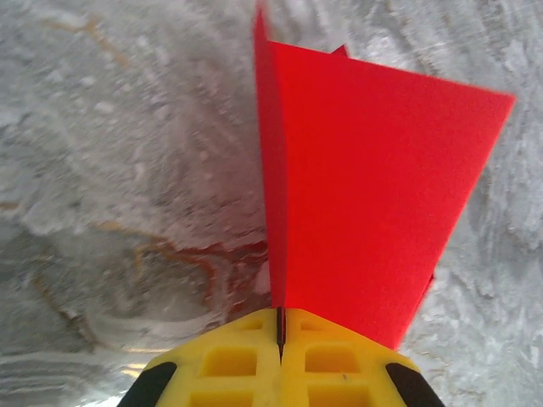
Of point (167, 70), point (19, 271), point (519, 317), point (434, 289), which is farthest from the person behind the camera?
point (519, 317)

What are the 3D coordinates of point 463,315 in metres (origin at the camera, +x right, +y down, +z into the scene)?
(0.133, 0.079, 0.234)

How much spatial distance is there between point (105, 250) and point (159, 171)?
0.089ft

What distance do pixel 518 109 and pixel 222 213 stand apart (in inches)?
11.75

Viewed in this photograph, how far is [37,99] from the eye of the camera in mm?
82

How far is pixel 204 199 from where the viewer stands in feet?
0.363

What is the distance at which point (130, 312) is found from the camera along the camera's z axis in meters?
0.097

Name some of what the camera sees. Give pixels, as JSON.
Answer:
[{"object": "paper plane", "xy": [365, 195]}]

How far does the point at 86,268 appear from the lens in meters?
0.090

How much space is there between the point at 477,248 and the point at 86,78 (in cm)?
26.2

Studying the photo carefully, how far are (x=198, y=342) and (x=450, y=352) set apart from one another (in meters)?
0.216

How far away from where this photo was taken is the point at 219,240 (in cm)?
11.5

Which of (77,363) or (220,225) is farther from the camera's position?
(220,225)

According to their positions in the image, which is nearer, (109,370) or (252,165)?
(109,370)

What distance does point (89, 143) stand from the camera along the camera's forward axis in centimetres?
8.9

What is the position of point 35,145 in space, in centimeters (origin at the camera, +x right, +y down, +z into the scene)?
(-6.0, -1.5, 8.2)

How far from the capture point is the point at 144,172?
0.323 ft

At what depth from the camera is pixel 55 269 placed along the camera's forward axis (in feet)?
0.281
